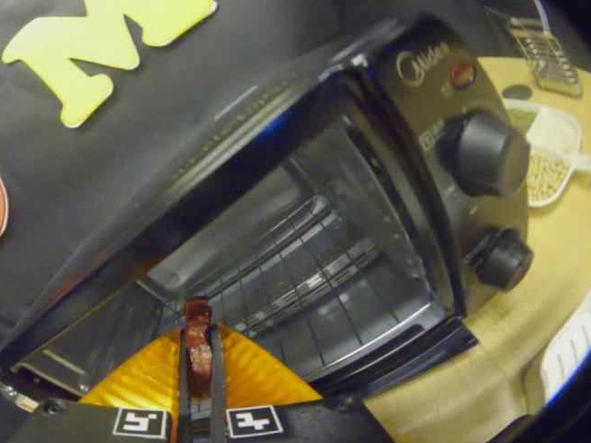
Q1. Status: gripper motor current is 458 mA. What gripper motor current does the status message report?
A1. The reported gripper motor current is 458 mA.

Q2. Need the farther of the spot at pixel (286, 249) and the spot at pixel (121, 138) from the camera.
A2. the spot at pixel (121, 138)

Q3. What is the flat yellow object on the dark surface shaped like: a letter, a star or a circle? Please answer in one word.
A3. Letter

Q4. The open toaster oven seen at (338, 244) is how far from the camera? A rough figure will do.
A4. 11 in

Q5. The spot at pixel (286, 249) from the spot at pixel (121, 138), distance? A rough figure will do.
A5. 13 in

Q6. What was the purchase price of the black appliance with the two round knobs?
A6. The purchase price cannot be determined from the photo.

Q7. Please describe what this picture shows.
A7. A gripper holds a reddish-brown, strip-like item in front of an open black toaster oven, with a yellow letter-shaped object on a dark surface and a divided dish on a light wooden surface nearby.

